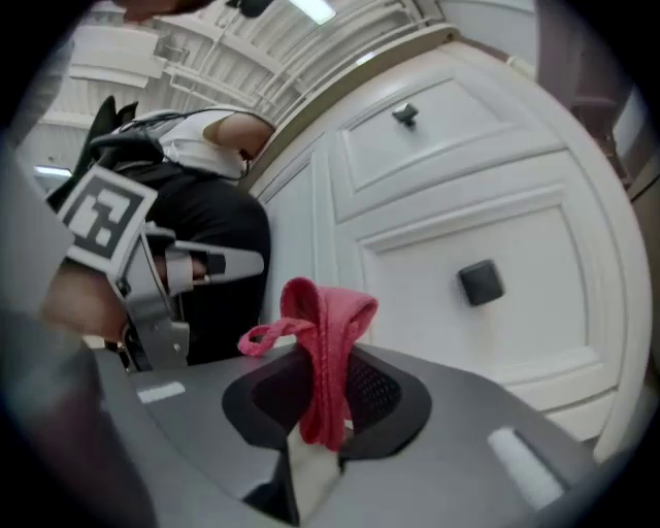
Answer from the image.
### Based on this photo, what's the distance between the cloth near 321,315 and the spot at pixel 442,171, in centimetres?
17.3 centimetres

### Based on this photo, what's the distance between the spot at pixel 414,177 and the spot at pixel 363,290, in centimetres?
13.5 centimetres

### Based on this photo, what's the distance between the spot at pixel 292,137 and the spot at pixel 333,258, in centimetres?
37.3 centimetres

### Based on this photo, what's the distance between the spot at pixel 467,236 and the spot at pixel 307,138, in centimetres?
37.0 centimetres

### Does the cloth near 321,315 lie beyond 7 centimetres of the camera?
yes

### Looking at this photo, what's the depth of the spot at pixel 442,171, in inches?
4.8 inches

